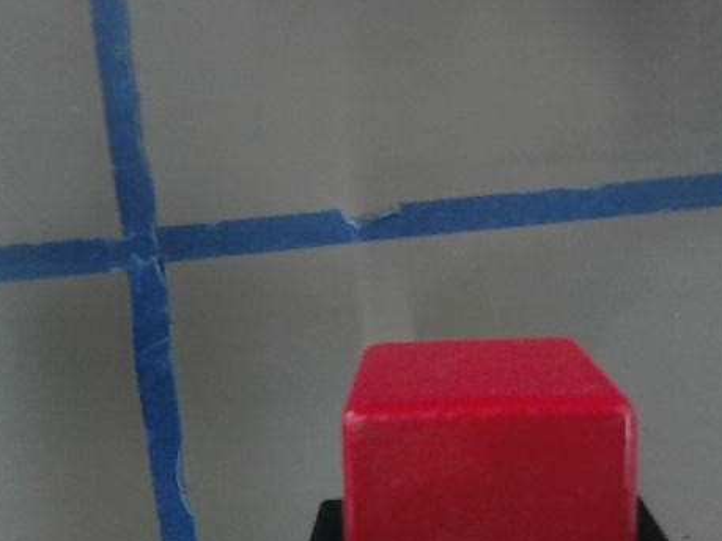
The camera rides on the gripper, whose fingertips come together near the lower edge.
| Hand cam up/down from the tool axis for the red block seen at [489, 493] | up |
